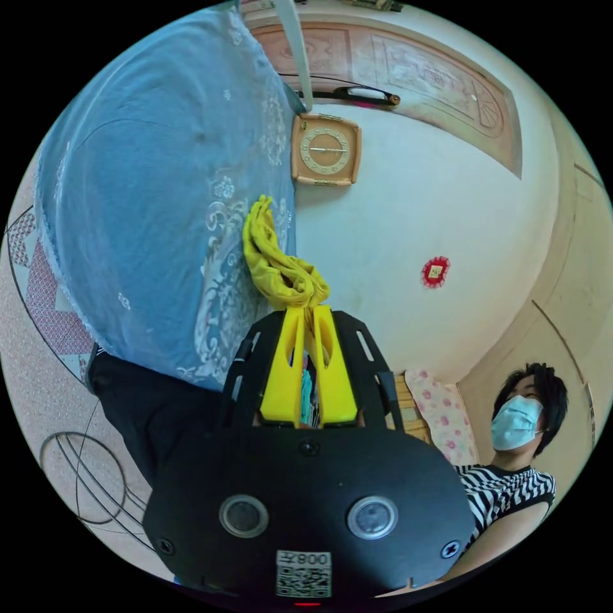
Can you measure point 218,177 to point 393,164 (m)? Number only.
Answer:
1.482
Length of the straight line joining point 214,250 and point 452,415 (m)? Number only.
Answer:
3.772
Which one is deeper in the image, point 169,294 or point 218,177?
Answer:
point 218,177
Distance from camera: which is greater, point 354,280 or point 393,164?
Answer:
point 354,280
If I'm looking through this camera, how far away is point 436,332 (m)? Number only.
Answer:
2.185
Distance of point 214,250 from the lens (m)? Number only.
Answer:
0.326
What's the distance from my viewpoint to point 452,415 (m)? Number only.
Answer:
2.157
How far are point 354,280 and point 436,332 from each other (m)? Number only.
Answer:
1.563
